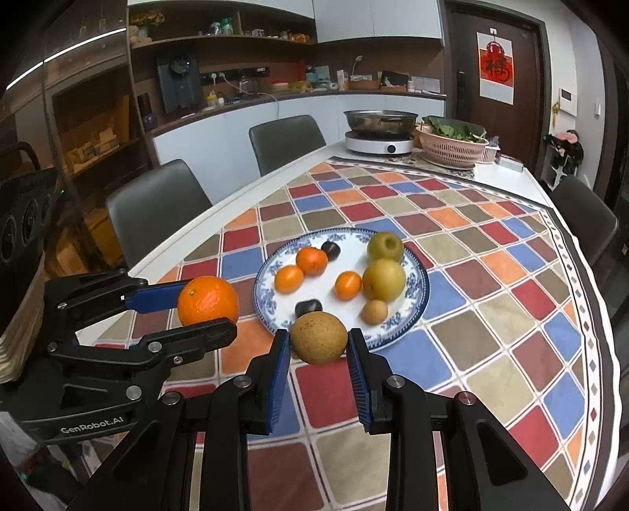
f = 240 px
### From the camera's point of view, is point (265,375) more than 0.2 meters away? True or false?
False.

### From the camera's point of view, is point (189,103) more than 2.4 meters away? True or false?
False.

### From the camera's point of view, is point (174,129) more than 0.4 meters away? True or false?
True.

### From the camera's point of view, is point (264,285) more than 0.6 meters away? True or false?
False.

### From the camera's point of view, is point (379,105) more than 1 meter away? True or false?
True.

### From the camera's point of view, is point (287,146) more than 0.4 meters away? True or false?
True.

